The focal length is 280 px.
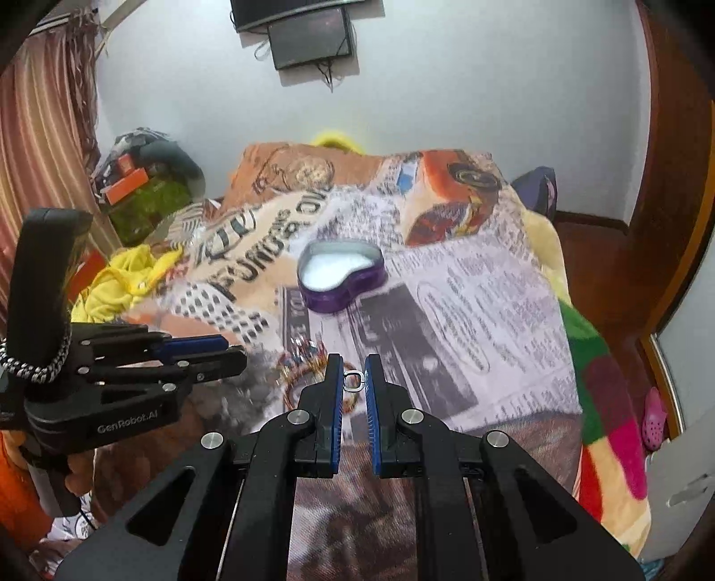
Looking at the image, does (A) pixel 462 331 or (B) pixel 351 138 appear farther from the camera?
(B) pixel 351 138

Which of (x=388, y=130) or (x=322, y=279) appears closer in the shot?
(x=322, y=279)

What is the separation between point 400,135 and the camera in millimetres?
1241

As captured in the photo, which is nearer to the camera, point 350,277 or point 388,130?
point 350,277

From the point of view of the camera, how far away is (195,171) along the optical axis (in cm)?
145.8

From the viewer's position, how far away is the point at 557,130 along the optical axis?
0.988 metres

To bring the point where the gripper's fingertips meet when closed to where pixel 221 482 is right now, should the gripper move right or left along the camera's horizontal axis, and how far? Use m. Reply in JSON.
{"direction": "left", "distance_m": 0.034}

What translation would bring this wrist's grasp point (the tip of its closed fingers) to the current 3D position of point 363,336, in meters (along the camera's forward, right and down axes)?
(0.119, 0.012, 0.000)

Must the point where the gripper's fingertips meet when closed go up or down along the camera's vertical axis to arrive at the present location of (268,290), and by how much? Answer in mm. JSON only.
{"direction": "up", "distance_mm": 43}

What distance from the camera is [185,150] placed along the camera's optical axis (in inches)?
54.49

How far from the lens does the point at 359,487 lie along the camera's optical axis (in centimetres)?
13.8

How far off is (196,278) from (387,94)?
130.6 centimetres

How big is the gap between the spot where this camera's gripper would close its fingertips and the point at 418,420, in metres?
0.059

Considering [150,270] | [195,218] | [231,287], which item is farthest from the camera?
[195,218]

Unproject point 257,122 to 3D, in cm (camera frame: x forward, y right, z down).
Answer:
(126.6, -51.0, -96.7)

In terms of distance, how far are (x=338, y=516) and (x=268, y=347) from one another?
16.8cm

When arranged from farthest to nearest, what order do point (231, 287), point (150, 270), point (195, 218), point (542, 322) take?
point (195, 218) → point (150, 270) → point (231, 287) → point (542, 322)

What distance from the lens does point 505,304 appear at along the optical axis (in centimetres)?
25.1

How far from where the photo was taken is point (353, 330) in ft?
0.842

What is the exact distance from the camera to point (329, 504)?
0.425 ft

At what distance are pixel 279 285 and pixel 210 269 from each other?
11.0 cm

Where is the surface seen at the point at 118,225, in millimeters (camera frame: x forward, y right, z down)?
(1273, -1481, -454)

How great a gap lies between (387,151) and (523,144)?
30.45 inches

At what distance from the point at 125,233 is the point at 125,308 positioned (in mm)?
1311

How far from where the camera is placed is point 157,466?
0.132 metres

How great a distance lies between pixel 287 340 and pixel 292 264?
0.129 meters

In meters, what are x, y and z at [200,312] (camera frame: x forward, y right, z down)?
(0.277, -0.166, 0.018)
